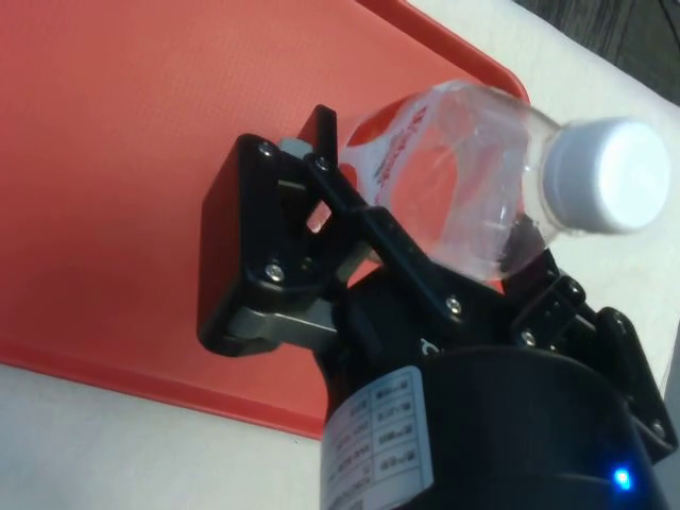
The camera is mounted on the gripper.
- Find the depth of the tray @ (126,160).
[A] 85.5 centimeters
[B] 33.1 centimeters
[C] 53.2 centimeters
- B
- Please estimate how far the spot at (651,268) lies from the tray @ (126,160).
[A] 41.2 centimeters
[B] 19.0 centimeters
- A
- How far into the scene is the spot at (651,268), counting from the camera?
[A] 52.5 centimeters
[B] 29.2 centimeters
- A
